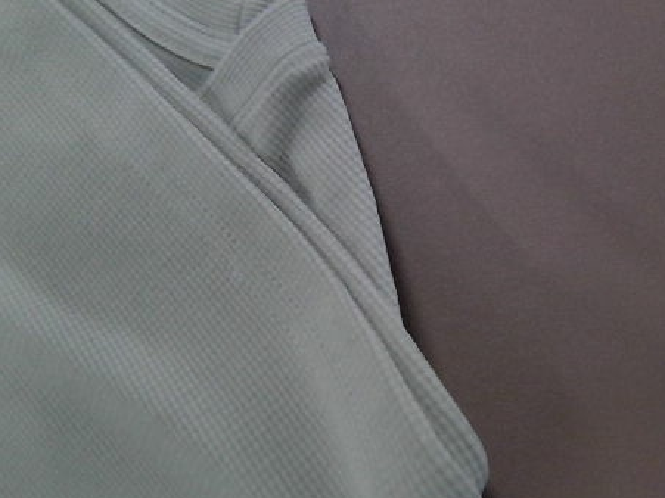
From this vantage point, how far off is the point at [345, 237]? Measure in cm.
19.4 centimetres
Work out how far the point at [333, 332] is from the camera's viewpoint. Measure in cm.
17.8 centimetres
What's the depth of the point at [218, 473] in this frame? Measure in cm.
18.6 centimetres
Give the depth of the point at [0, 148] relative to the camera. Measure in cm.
22.5 centimetres
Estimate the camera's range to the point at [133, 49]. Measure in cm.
22.0 centimetres
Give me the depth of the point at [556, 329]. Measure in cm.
18.5 centimetres
